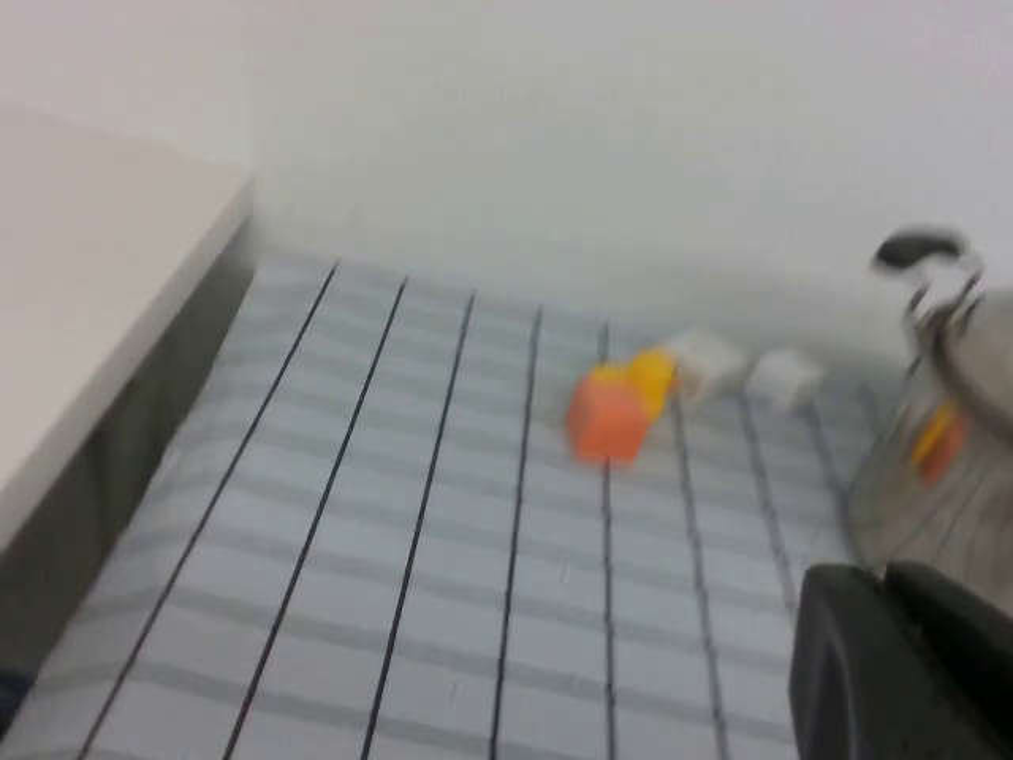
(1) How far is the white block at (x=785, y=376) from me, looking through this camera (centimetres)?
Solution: 64.3
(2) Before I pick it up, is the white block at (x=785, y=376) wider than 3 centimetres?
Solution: yes
